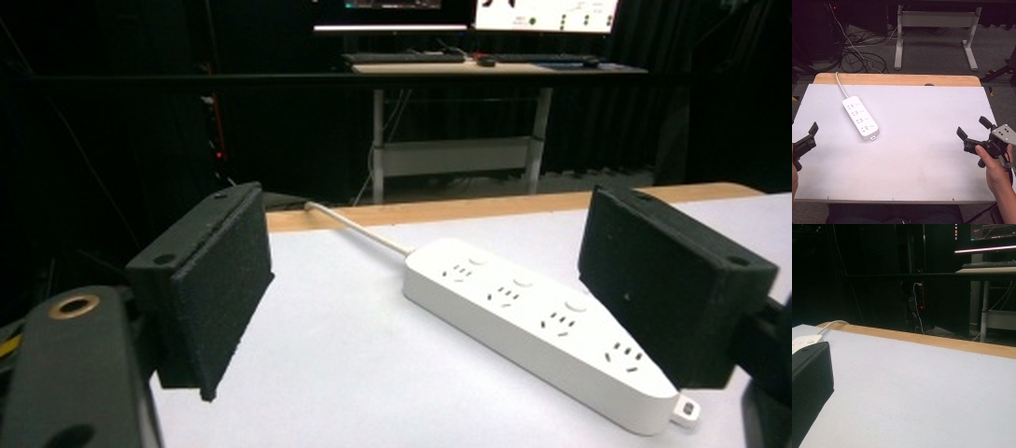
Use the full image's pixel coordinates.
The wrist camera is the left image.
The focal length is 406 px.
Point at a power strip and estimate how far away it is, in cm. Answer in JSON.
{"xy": [546, 327], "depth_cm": 26.4}
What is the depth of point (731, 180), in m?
1.35
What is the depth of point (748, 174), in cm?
135.0
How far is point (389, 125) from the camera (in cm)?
224.3
